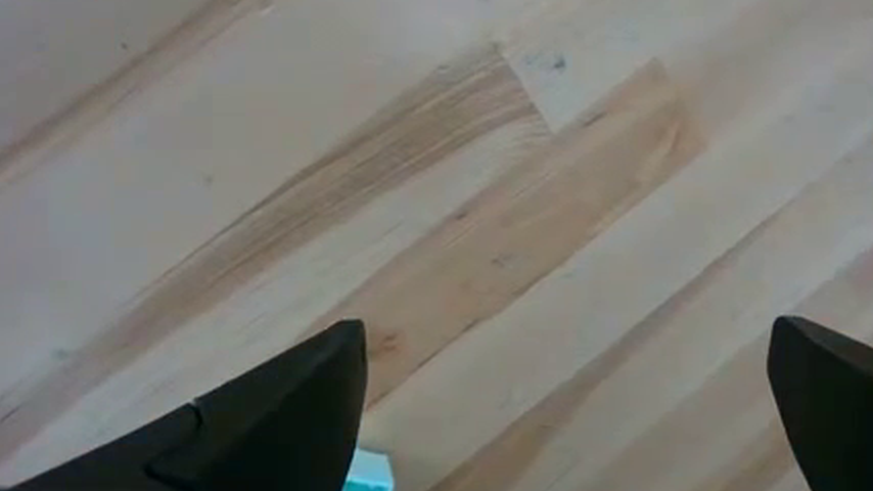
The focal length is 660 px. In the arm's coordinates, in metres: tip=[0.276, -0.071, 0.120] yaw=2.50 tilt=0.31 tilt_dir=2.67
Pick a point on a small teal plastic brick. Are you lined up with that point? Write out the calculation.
Small teal plastic brick: pixel (369, 487)
Where the gripper would land: (429, 177)
Error right in the picture ≈ -0.031 m
Error up in the picture ≈ -0.107 m
Picture right, in the arm's axes = (cos(yaw), sin(yaw)) = (cos(2.50), sin(2.50)) = (-0.801, 0.598)
Picture up, in the arm's axes = (-sin(yaw), cos(yaw)) = (-0.598, -0.801)
Move = error right * picture right + error up * picture up = -0.031 * (-0.801, 0.598) + (-0.107) * (-0.598, -0.801) = (0.089, 0.067) m
Target = tip + move = (0.276, -0.071) + (0.089, 0.067) = (0.365, -0.004) m
Distance to move = sqrt(0.089^2 + 0.067^2) = 0.111 m
Lined up (within 0.02 m)? 0.111 >= 0.02, so no
